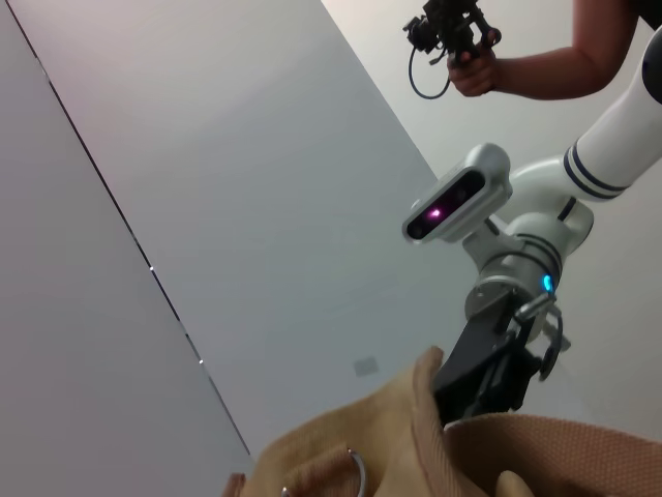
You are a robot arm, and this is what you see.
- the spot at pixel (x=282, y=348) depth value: 0.81 meters
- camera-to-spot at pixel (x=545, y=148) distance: 2.10 meters
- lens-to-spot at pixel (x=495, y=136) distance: 2.15 meters
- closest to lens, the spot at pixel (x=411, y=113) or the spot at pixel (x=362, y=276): the spot at pixel (x=362, y=276)
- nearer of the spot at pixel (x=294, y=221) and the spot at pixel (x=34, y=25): the spot at pixel (x=294, y=221)
